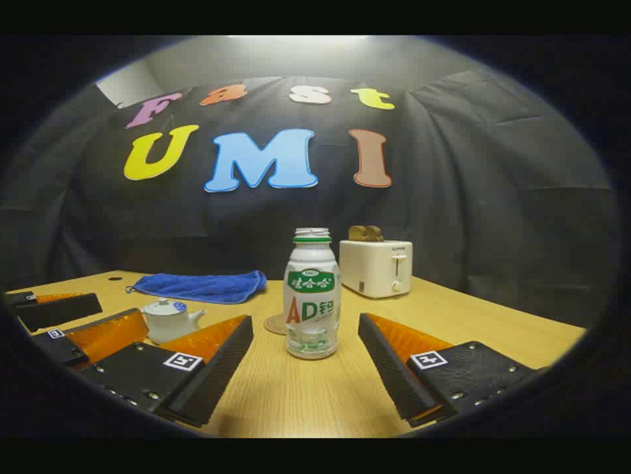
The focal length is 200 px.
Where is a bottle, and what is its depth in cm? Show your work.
Position in the image: (310, 278)
Edges: (284, 293), (340, 293)
Apparent size = 340 - 284 = 56 px
True size: about 6.1 cm
Distance from the camera = focal length * true size / apparent size = 200 * 6.1 / 56 = 21.8 cm
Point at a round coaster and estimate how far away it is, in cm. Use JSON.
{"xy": [275, 324], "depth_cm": 31.1}
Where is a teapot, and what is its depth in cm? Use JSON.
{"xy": [170, 323], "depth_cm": 19.1}
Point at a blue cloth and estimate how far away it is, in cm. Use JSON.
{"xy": [211, 288], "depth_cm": 42.5}
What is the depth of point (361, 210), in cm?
61.7
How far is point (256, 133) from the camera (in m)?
0.560
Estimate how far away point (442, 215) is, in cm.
59.7
